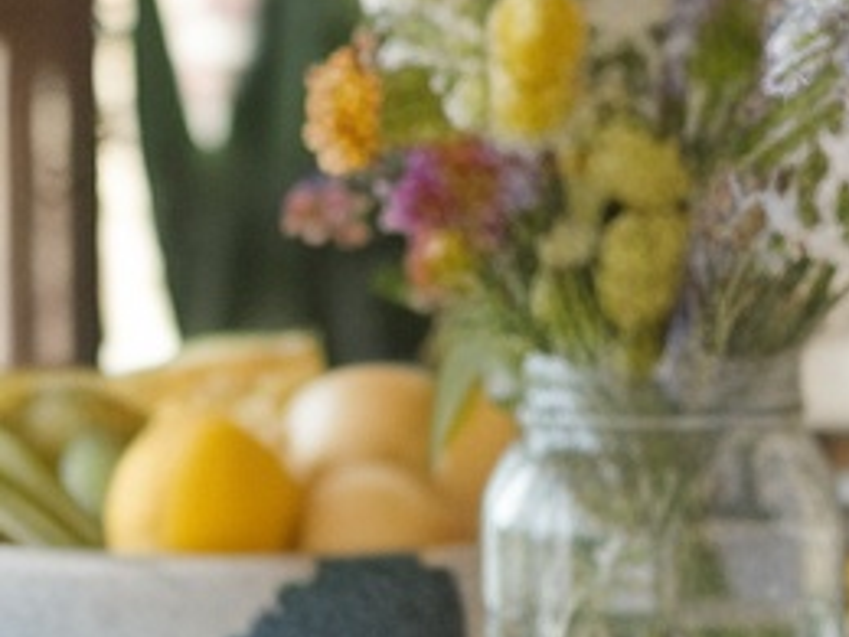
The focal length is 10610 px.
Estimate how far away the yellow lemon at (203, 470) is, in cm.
362.8
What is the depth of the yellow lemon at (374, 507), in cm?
365.0
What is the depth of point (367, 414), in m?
3.701
